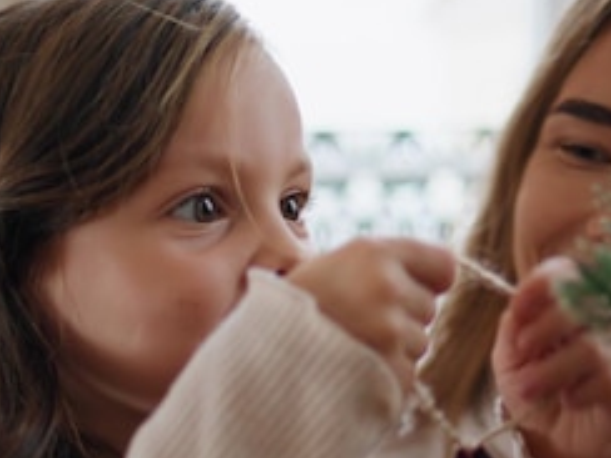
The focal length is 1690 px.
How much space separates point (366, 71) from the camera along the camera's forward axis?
2.23 m

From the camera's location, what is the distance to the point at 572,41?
4.21ft

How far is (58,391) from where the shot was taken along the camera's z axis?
3.13ft

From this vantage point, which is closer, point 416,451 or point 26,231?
point 26,231

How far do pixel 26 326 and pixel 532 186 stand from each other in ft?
1.39

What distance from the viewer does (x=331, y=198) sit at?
2.20 metres

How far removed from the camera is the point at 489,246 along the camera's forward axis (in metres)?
1.42

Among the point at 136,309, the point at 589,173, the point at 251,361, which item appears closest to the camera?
the point at 251,361

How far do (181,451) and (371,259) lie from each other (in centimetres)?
12

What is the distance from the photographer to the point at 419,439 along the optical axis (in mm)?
1384

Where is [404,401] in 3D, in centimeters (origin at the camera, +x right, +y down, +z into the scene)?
(4, 7, 72)

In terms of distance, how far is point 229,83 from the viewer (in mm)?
947

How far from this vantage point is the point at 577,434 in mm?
838

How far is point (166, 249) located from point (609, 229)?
15.0 inches

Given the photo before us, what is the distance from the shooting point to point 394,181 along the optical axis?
222 cm

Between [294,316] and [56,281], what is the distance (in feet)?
0.93

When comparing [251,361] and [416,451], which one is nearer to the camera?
[251,361]

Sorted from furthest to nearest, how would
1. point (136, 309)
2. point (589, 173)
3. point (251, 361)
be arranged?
1. point (589, 173)
2. point (136, 309)
3. point (251, 361)

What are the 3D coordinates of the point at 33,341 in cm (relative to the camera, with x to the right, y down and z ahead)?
(-15, 6, 95)

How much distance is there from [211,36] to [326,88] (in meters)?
1.25

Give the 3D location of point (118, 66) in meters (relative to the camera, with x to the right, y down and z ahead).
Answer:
(-0.10, -0.09, 0.96)

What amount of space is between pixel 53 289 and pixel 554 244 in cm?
39
